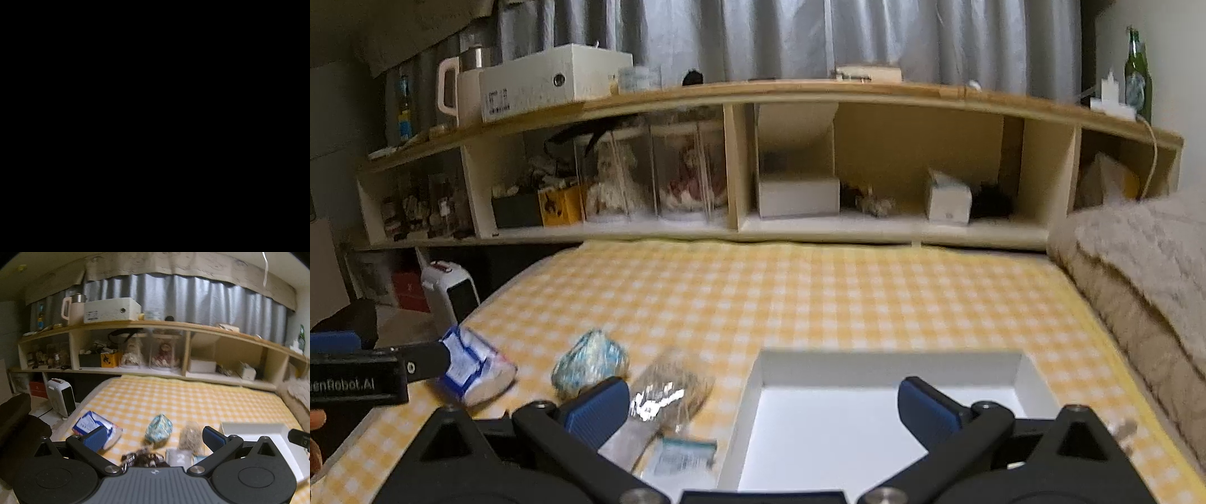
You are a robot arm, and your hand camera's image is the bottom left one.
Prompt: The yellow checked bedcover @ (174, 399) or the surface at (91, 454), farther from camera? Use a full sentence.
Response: Depth comparison of the yellow checked bedcover @ (174, 399) and the surface at (91, 454): the farther is the yellow checked bedcover @ (174, 399).

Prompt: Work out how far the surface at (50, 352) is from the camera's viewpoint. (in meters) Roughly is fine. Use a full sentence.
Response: In camera coordinates, the surface at (50, 352) has a depth of 1.03 m.

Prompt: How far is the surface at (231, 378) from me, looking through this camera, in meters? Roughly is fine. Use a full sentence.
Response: The distance from the camera to the surface at (231, 378) is 0.80 m.

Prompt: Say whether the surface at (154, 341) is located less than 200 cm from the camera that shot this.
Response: yes

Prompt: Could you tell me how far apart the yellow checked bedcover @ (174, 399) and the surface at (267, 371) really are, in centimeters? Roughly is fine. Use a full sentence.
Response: The vector from the yellow checked bedcover @ (174, 399) to the surface at (267, 371) has a length of 84 cm.

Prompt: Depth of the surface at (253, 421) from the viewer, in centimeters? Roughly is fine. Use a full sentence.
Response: The surface at (253, 421) appears at a camera distance of 48 cm.

